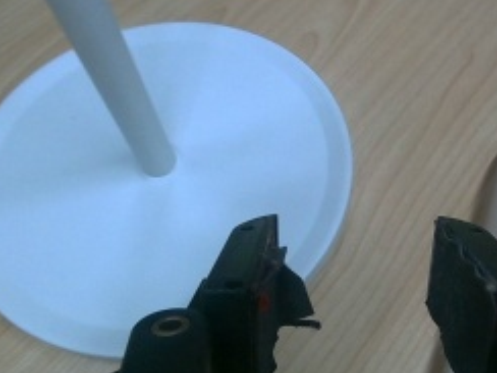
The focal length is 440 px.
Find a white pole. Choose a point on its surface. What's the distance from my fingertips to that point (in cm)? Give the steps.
Where the fingertips would meet: pixel (355, 246), depth: about 11.2 cm
White pole: pixel (125, 88), depth: about 18.5 cm
Ahead = object depth - fingertip depth = 18.5 - 11.2 = 7.3 cm
Right of the fingertips: about -9.0 cm
Down from the fingertips: about -6.5 cm
Total distance = sqrt(ahead^2 + right^2 + down^2) = sqrt(7.3^2 + (-9.0)^2 + (-6.5)^2) = 13.3 cm
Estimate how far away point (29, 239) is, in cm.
22.1
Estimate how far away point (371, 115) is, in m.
0.27
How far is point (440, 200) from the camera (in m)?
0.24
